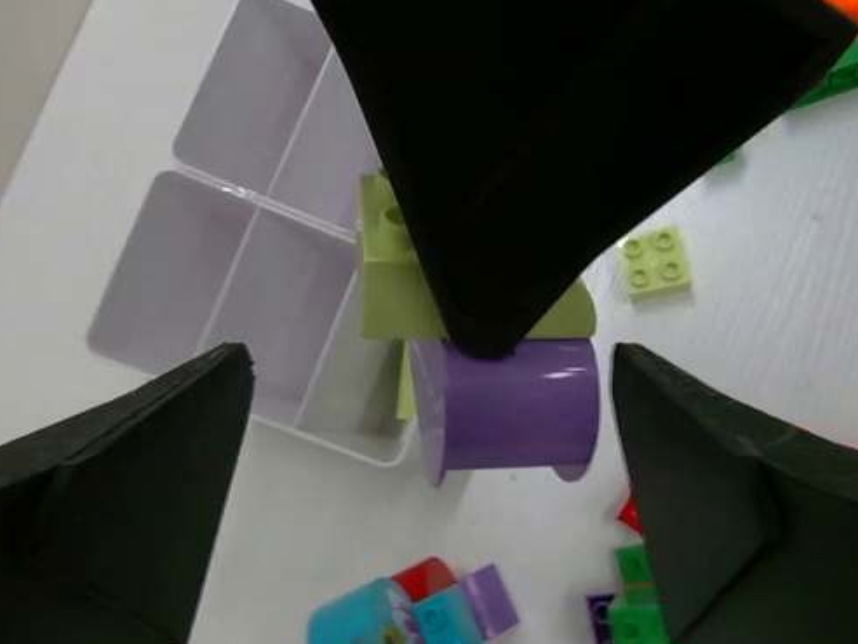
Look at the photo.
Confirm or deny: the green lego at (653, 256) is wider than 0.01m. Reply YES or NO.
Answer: YES
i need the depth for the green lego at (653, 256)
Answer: approximately 34.9cm
